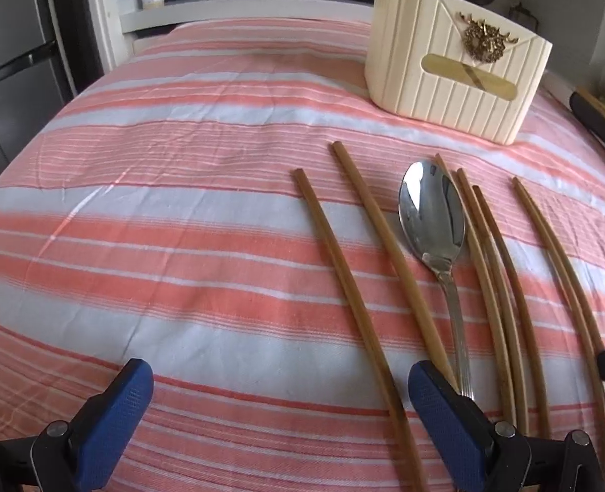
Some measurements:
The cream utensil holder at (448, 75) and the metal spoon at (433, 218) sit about 16 centimeters from each other.
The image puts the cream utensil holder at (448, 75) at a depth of 22 centimeters.
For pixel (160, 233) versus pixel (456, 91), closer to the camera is pixel (160, 233).
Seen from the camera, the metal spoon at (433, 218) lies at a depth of 15 centimeters.
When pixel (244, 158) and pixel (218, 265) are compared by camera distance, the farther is pixel (244, 158).
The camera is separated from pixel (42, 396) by 9 centimeters.
